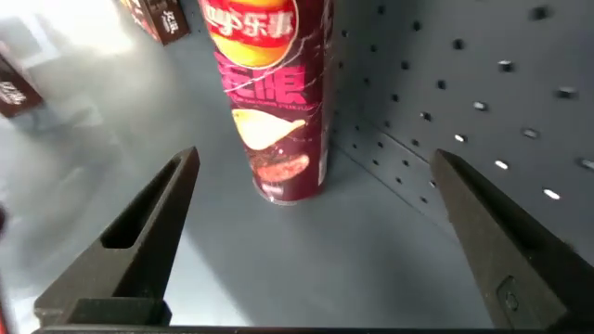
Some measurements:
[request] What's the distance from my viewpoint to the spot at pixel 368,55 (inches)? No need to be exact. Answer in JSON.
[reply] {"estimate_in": 8}
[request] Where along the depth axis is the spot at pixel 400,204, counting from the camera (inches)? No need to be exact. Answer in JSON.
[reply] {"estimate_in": 10}
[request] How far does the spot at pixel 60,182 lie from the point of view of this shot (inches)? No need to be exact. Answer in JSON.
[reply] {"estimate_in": 11}
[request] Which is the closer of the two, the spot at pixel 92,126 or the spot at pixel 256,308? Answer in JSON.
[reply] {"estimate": "spot at pixel 256,308"}
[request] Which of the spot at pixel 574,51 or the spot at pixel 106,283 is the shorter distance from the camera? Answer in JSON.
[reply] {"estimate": "spot at pixel 106,283"}
